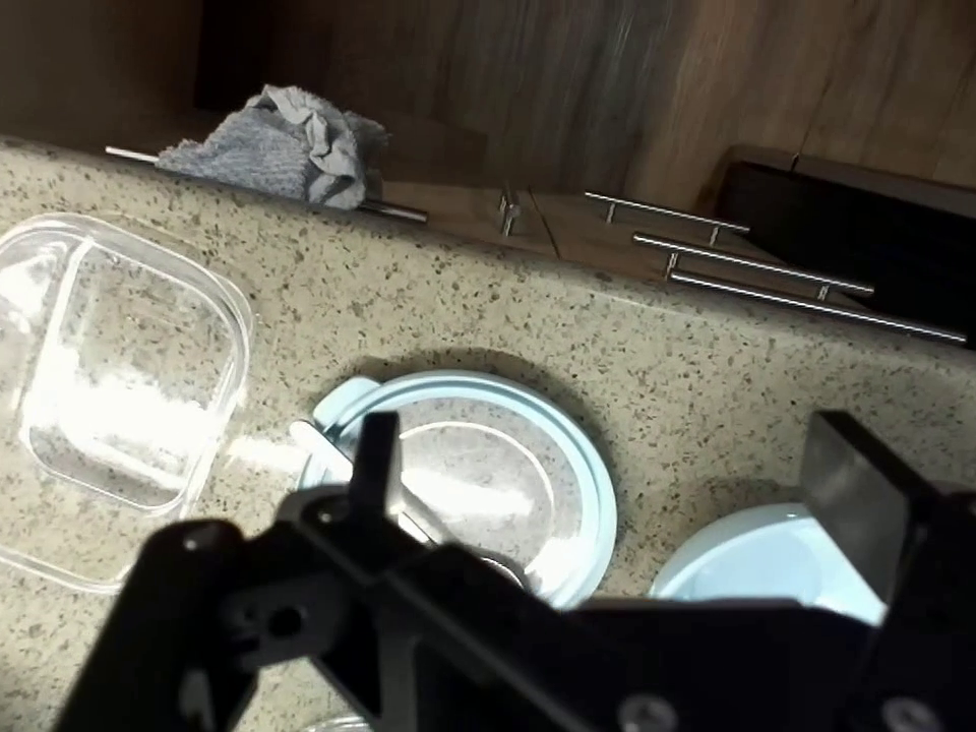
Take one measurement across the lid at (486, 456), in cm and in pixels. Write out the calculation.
Physical size ≈ 16.5 cm
Endpoints: (390, 381), (610, 553)
Size in the image = √((610 - 390)² + (553 - 381)²) = 279 px
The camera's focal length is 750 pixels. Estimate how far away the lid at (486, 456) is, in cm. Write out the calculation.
Distance from the camera = focal length × physical size / size in the image = 750 × 16.5 / 279 = 44.4 cm
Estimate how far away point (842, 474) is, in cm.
14.4
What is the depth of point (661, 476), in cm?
43.6
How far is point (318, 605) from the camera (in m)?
0.115
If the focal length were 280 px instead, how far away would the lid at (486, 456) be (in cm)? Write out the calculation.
Distance from the camera = focal length × physical size / size in the image = 280 × 16.5 / 279 = 16.6 cm
